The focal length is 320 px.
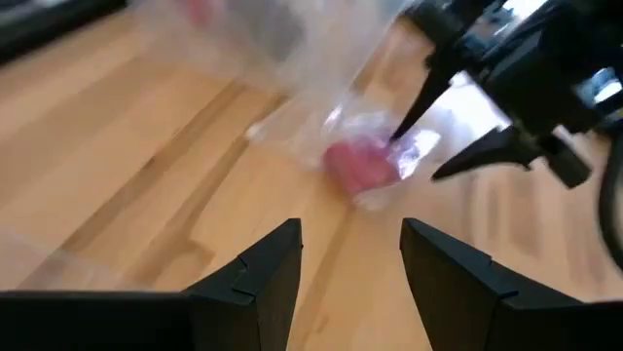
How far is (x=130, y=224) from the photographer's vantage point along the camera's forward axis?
0.224 meters

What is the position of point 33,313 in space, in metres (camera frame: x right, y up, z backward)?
(-0.033, -0.016, -0.036)

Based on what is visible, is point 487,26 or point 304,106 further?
point 304,106

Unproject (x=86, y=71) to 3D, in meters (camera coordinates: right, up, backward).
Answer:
(-0.204, 0.096, -0.278)

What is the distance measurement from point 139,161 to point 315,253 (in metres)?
0.163

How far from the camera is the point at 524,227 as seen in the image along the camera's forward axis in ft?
1.243

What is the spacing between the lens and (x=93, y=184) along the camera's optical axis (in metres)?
0.229

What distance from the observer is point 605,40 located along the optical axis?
0.196m

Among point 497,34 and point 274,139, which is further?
point 274,139

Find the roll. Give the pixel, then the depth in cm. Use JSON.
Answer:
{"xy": [362, 166], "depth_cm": 30.3}

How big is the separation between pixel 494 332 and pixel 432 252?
0.024 metres

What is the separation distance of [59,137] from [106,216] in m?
0.077

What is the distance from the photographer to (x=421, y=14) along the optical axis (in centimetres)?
24.1

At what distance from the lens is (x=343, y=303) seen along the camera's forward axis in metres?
0.250

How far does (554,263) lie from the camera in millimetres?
362

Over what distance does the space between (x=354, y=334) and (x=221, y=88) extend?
10.35 inches

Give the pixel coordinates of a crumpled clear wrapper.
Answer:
(414, 151)

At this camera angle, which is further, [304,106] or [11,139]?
[304,106]

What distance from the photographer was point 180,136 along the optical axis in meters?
0.279
